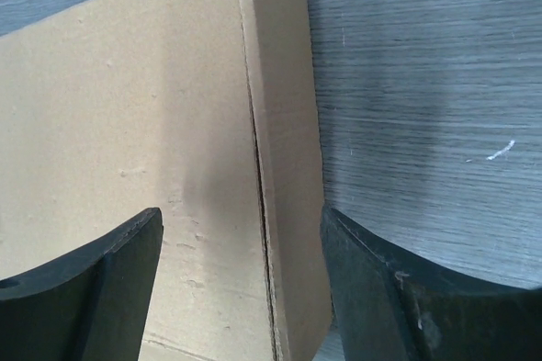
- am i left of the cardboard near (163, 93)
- no
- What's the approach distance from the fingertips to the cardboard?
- 0.043 metres
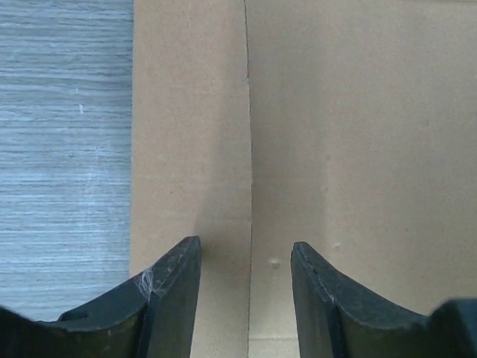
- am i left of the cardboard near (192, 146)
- no
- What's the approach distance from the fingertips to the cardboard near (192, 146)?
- 0.048 metres
